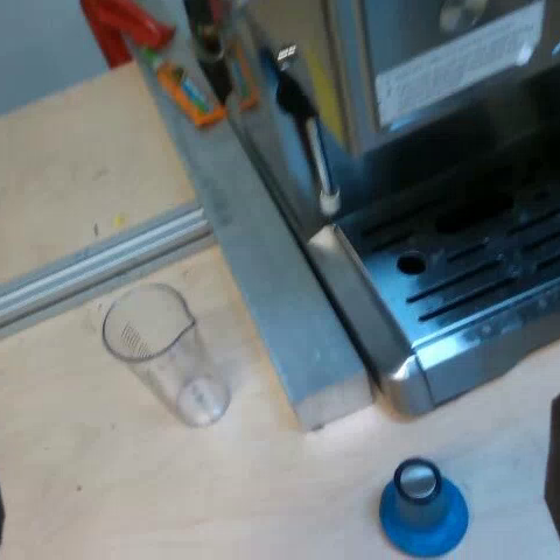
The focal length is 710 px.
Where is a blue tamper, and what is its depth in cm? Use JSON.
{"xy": [424, 508], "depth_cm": 36.6}
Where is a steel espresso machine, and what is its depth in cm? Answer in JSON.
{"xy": [433, 140], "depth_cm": 46.7}
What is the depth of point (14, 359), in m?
0.562
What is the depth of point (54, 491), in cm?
49.1
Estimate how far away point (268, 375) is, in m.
0.502
